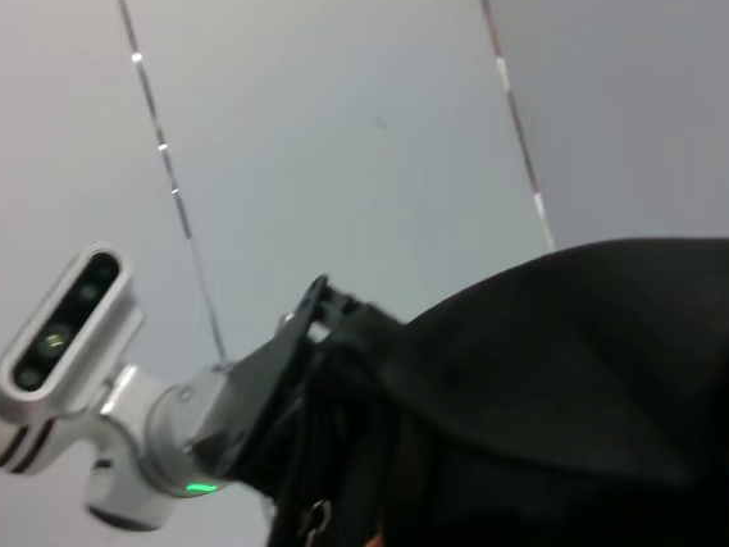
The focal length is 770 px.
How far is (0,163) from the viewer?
75.3cm

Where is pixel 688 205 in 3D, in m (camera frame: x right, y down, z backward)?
(0.297, -0.062, -0.717)

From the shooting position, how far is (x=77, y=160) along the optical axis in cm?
77.4

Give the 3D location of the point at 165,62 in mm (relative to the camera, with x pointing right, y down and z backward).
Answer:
(-204, -217, -804)

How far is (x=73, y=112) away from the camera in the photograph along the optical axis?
774 millimetres

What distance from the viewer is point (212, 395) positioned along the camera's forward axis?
0.336 m

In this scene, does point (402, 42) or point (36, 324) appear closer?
point (36, 324)

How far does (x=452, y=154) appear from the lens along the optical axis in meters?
0.896

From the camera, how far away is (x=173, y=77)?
2.643 ft

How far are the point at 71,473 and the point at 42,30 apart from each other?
434 mm

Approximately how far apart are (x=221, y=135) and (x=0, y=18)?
0.232m

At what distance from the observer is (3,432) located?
0.380 meters

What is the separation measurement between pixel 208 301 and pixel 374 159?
0.794 ft

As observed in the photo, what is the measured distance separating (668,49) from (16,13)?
612 mm

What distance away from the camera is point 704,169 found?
2.270 ft

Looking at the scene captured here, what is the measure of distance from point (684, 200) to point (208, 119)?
18.75 inches

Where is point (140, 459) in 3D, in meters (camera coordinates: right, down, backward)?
(-0.106, 0.088, -0.369)

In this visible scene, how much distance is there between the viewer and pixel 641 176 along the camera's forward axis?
761mm

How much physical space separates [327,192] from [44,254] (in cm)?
29.3

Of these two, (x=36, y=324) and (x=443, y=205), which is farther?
(x=443, y=205)
